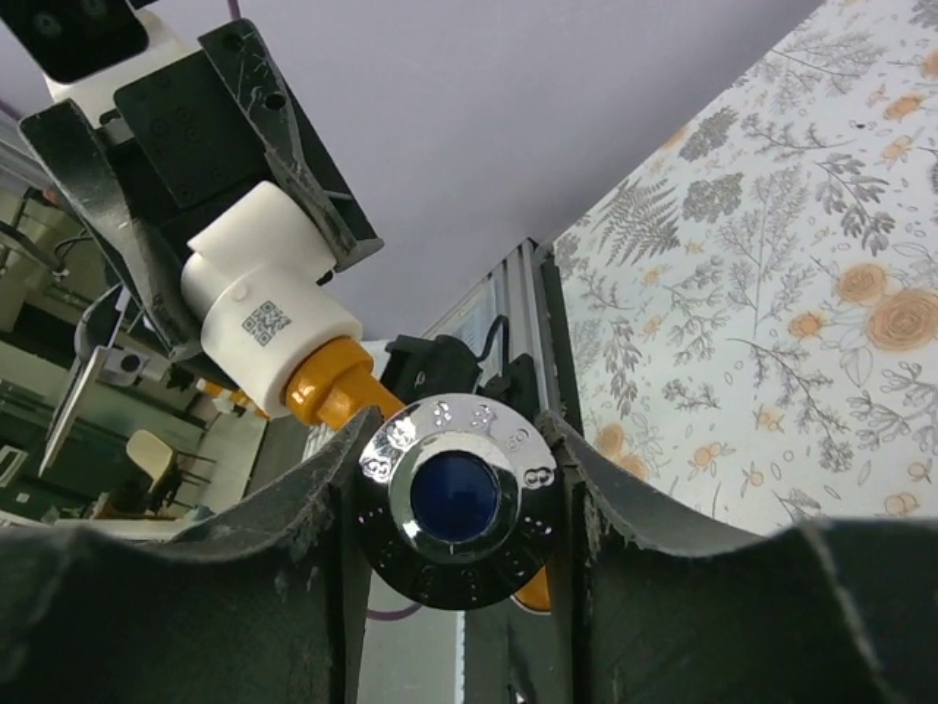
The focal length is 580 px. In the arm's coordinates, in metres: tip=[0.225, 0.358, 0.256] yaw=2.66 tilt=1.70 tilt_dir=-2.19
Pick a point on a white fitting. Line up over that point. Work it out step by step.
White fitting: pixel (255, 264)
Where the gripper would land: (861, 670)
Gap right in the picture ≈ -0.019 m
Gap up in the picture ≈ 0.035 m
Picture right, in the arm's axes = (cos(yaw), sin(yaw)) = (cos(2.66), sin(2.66)) = (-0.886, 0.463)
Picture up, in the arm's axes = (-sin(yaw), cos(yaw)) = (-0.463, -0.886)
Move = gap right × picture right + gap up × picture up = -0.019 × (-0.886, 0.463) + 0.035 × (-0.463, -0.886) = (0.001, -0.040) m
New position = tip + move = (0.225, 0.358) + (0.001, -0.040) = (0.226, 0.318) m
Length of the move = √(0.001² + (-0.040)²) = 0.040 m
Lined up to begin with (within 0.02 m)? 0.040 ≥ 0.02, so no
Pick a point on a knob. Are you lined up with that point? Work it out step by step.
Knob: pixel (458, 483)
Where the gripper would land: (861, 670)
Gap right in the picture ≈ 0.017 m (measured parallel to the ground, though from here the point appears left of the landing spot)
Gap up in the picture ≈ -0.037 m (measured parallel to the ground, though from here the point appears above the landing spot)
Picture right, in the arm's axes = (cos(yaw), sin(yaw)) = (cos(2.66), sin(2.66)) = (-0.886, 0.463)
Picture up, in the arm's axes = (-sin(yaw), cos(yaw)) = (-0.463, -0.886)
Move = gap right × picture right + gap up × picture up = 0.017 × (-0.886, 0.463) + (-0.037) × (-0.463, -0.886) = (0.002, 0.041) m
New position = tip + move = (0.225, 0.358) + (0.002, 0.041) = (0.227, 0.399) m
Length of the move = √(0.002² + 0.041²) = 0.041 m
Lined up (within 0.02 m)? 0.041 ≥ 0.02, so no
